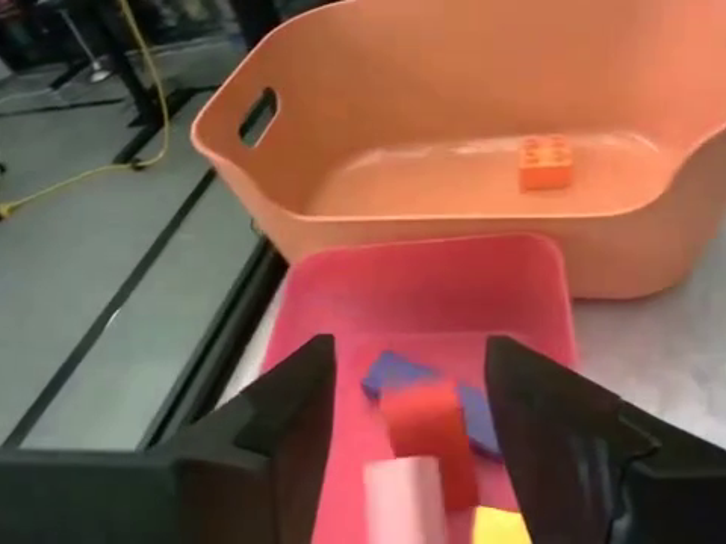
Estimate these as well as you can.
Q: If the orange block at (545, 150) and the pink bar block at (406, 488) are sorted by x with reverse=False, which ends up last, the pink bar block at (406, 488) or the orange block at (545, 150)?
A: The orange block.
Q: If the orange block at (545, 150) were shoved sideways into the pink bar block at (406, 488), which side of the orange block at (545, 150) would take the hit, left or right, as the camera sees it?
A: Left.
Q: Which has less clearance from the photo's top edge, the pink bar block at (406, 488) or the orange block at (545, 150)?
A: The orange block.
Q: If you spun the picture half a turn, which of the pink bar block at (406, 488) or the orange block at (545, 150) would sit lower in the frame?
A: The orange block.
